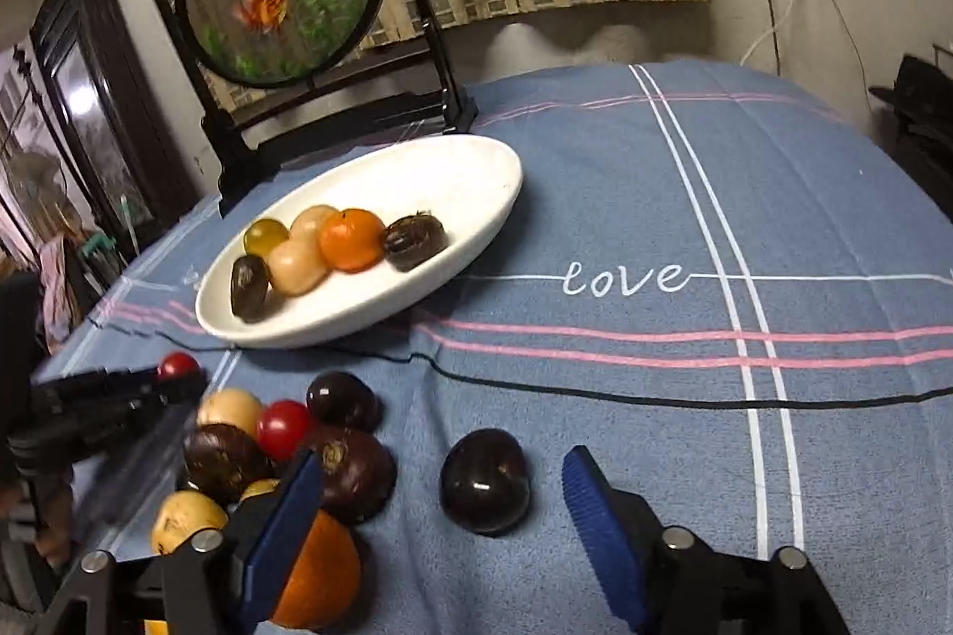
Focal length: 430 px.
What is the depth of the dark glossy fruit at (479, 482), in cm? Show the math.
Physical span ≈ 3.0 cm
Edge pixels: (439, 482), (531, 482)
Apparent span = 531 - 439 = 92 px
Distance = focal length × physical span / apparent span = 430 × 3.0 / 92 = 14.0 cm
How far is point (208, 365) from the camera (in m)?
0.272
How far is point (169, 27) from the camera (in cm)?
37.5
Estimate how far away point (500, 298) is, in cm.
22.5
